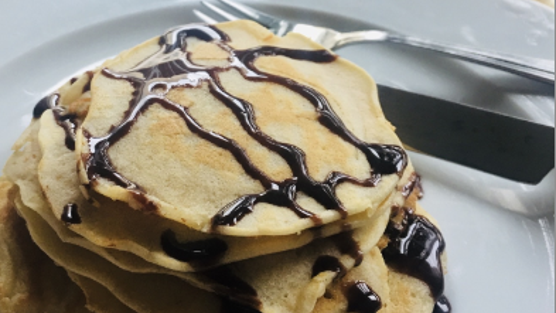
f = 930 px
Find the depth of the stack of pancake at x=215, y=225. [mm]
about 314 mm
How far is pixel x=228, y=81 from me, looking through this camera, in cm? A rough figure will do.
about 36 cm
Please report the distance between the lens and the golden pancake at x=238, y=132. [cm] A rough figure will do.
about 34 cm
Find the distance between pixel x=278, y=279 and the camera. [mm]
about 321 mm
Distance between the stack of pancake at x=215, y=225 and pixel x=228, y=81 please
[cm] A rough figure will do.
about 7 cm
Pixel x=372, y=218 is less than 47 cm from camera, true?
yes
